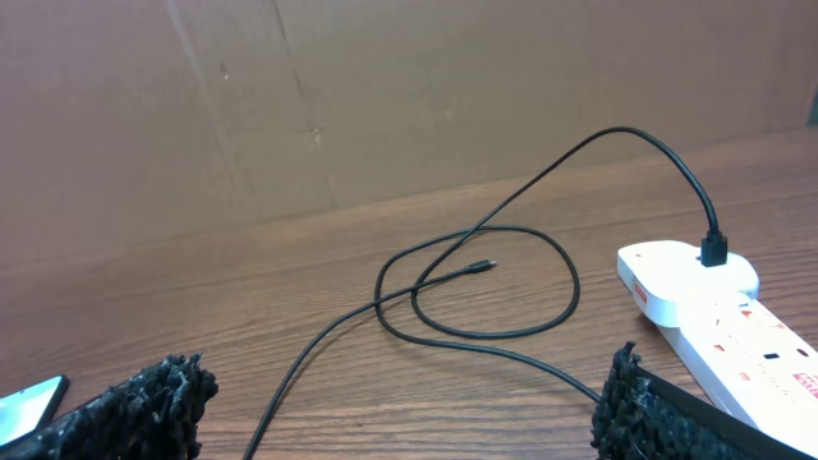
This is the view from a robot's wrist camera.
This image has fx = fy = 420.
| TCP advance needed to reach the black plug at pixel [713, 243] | 17 centimeters |
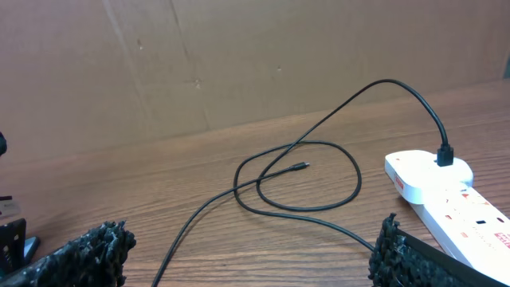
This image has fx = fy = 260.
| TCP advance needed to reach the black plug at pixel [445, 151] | 17 centimeters |
